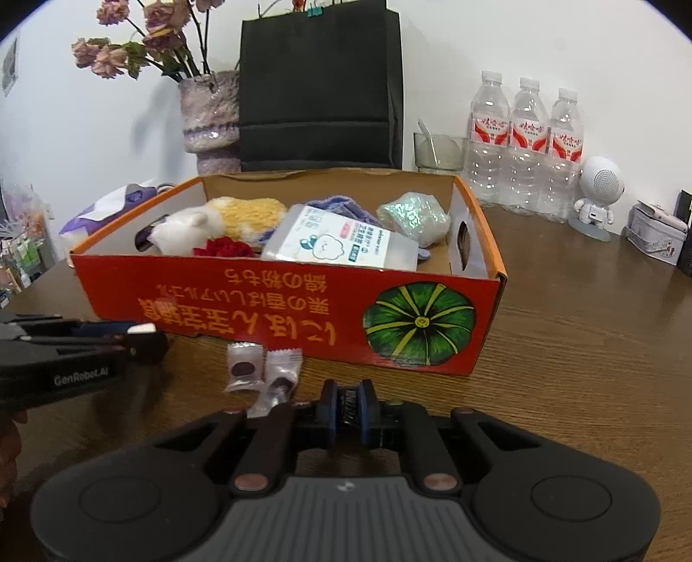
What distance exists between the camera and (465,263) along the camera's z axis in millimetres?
230

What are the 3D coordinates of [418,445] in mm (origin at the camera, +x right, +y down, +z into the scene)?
(17, 32, 70)

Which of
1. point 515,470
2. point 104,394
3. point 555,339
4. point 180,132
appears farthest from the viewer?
point 180,132

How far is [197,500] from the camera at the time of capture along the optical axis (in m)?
0.046

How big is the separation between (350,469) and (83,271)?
0.252 m

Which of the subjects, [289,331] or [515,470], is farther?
[289,331]

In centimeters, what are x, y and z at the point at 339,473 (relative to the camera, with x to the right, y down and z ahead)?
(-0.4, 7.6, 13.9)

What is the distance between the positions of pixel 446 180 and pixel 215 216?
243 millimetres

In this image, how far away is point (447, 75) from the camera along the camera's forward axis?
39.8 centimetres

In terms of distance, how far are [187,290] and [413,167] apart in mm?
452

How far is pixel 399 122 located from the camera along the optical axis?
43.9cm

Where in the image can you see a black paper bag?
(320,87)

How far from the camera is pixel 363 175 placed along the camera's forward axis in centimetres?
33.7

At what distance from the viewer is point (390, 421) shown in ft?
0.305

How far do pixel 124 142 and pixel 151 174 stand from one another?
6.23 inches

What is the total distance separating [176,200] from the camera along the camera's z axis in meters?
0.334

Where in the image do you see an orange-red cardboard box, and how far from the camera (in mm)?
[303,316], 178 mm

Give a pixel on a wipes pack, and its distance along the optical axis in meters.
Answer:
[342, 242], 0.177 meters

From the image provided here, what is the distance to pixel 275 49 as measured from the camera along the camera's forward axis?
0.363 metres

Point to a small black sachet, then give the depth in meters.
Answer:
[347, 402], 0.126 meters

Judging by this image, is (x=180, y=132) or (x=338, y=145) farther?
(x=180, y=132)
